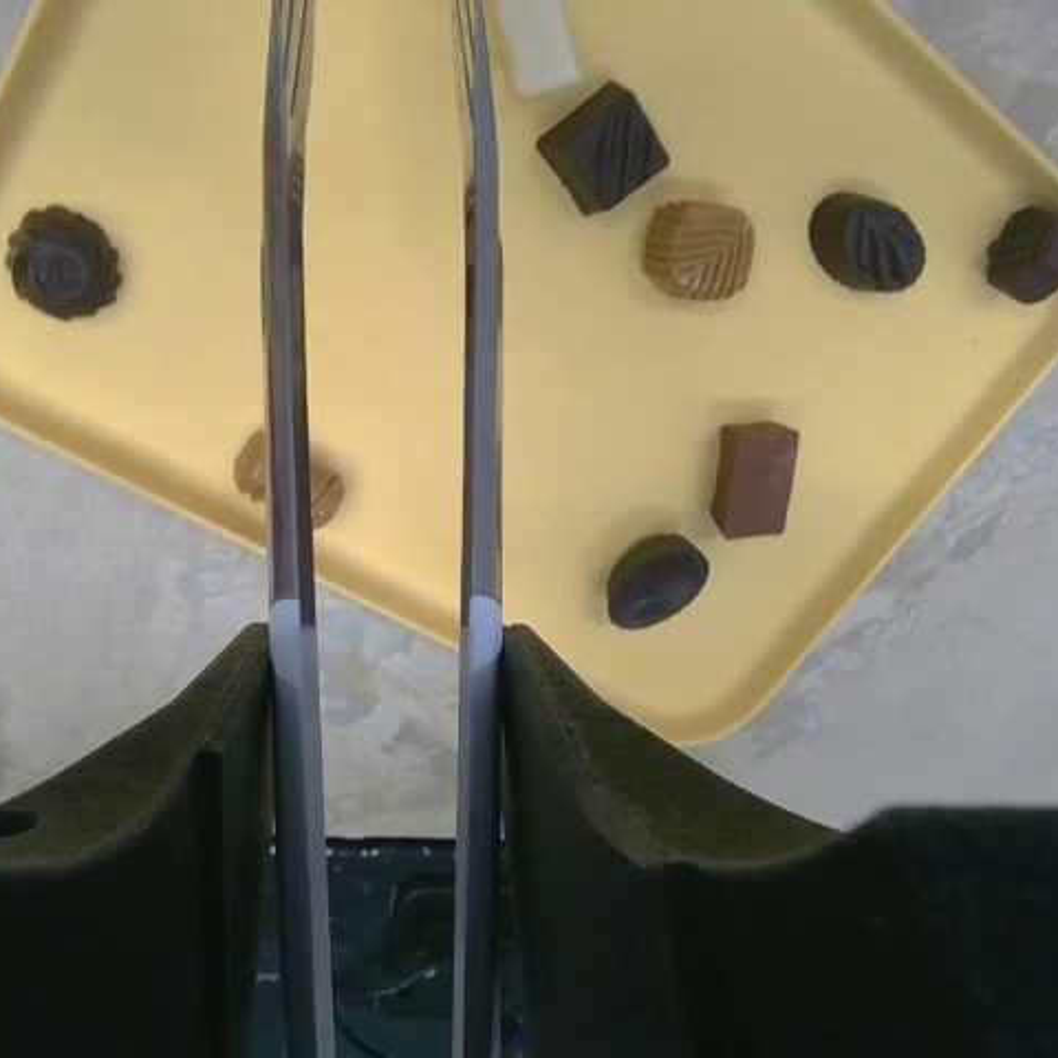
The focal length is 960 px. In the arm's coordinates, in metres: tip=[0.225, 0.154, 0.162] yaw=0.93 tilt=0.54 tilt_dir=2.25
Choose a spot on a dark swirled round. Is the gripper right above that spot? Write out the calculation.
Dark swirled round: pixel (60, 258)
Spot straight below the gripper: (319, 411)
Offset right in the picture: about -0.066 m
Offset up in the picture: about 0.047 m
Picture right, in the arm's axes = (cos(yaw), sin(yaw)) = (cos(0.93), sin(0.93)) = (0.598, 0.802)
Picture up, in the arm's axes = (-sin(yaw), cos(yaw)) = (-0.802, 0.598)
Move = offset right * picture right + offset up * picture up = -0.066 * (0.598, 0.802) + 0.047 * (-0.802, 0.598) = (-0.077, -0.025) m
Goal = tip + move = (0.225, 0.154) + (-0.077, -0.025) = (0.148, 0.129) m
Distance to move = sqrt((-0.077)^2 + (-0.025)^2) = 0.081 m
Lined up (within 0.02 m)? 0.081 >= 0.02, so no
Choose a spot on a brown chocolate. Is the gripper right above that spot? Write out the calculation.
Brown chocolate: pixel (754, 441)
Spot straight below the gripper: (319, 411)
Offset right in the picture: about 0.134 m
Offset up in the picture: about -0.011 m
Picture right, in the arm's axes = (cos(yaw), sin(yaw)) = (cos(0.93), sin(0.93)) = (0.598, 0.802)
Picture up, in the arm's axes = (-sin(yaw), cos(yaw)) = (-0.802, 0.598)
Move = offset right * picture right + offset up * picture up = 0.134 * (0.598, 0.802) + (-0.011) * (-0.802, 0.598) = (0.089, 0.101) m
Goal = tip + move = (0.225, 0.154) + (0.089, 0.101) = (0.314, 0.255) m
Distance to move = sqrt(0.089^2 + 0.101^2) = 0.135 m
Lined up (within 0.02 m)? 0.135 >= 0.02, so no
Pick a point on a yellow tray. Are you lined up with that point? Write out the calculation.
Yellow tray: pixel (805, 104)
Spot straight below the gripper: (319, 411)
Offset right in the picture: about 0.140 m
Offset up in the picture: about 0.085 m
Picture right, in the arm's axes = (cos(yaw), sin(yaw)) = (cos(0.93), sin(0.93)) = (0.598, 0.802)
Picture up, in the arm's axes = (-sin(yaw), cos(yaw)) = (-0.802, 0.598)
Move = offset right * picture right + offset up * picture up = 0.140 * (0.598, 0.802) + 0.085 * (-0.802, 0.598) = (0.016, 0.163) m
Goal = tip + move = (0.225, 0.154) + (0.016, 0.163) = (0.241, 0.317) m
Distance to move = sqrt(0.016^2 + 0.163^2) = 0.164 m
Lined up (within 0.02 m)? 0.164 >= 0.02, so no
